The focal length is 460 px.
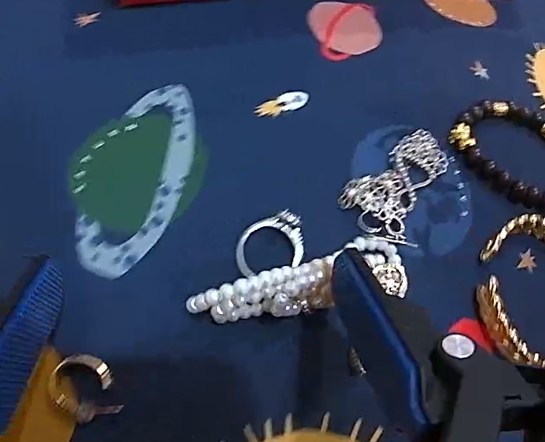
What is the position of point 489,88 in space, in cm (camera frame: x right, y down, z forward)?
(10.6, -5.8, 19.5)

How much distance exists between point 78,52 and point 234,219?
95 mm

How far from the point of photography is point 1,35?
16.0 cm

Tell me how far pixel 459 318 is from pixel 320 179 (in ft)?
0.23

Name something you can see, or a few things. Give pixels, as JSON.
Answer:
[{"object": "small gold hoop earring", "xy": [83, 383]}, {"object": "pearl bracelet", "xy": [268, 291]}]

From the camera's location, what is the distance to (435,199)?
0.16 m

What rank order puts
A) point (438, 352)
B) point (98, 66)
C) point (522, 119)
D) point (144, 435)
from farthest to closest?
1. point (522, 119)
2. point (98, 66)
3. point (144, 435)
4. point (438, 352)

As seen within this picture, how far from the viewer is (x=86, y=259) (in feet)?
0.43

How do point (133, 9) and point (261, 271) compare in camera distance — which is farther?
point (133, 9)

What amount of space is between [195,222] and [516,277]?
12.1 cm

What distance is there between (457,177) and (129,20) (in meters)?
0.15

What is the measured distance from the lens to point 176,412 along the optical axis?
0.12 meters

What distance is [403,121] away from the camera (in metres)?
0.18

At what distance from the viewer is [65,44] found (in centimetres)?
16.3

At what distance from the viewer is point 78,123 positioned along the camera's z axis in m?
0.15

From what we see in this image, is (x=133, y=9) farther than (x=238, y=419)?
Yes

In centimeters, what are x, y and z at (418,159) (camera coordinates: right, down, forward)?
(5.7, -2.2, 16.9)

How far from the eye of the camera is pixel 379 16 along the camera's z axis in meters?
0.20
